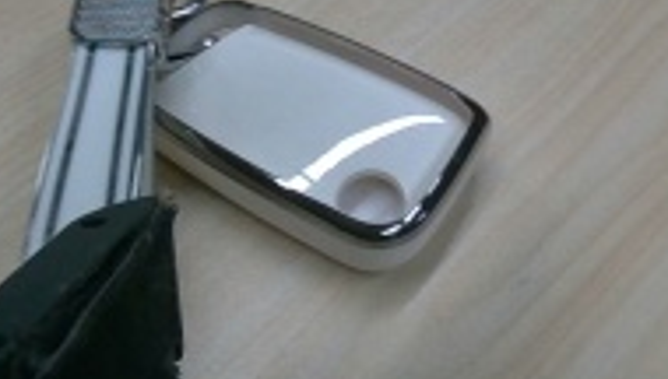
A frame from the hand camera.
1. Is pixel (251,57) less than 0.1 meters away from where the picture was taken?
no
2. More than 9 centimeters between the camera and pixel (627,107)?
yes
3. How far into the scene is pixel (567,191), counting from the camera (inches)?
6.1 inches
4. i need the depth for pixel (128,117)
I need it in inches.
5.3 inches
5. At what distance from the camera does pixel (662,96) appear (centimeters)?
17.0 centimeters
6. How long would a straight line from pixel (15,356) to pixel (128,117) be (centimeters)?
7.4 centimeters
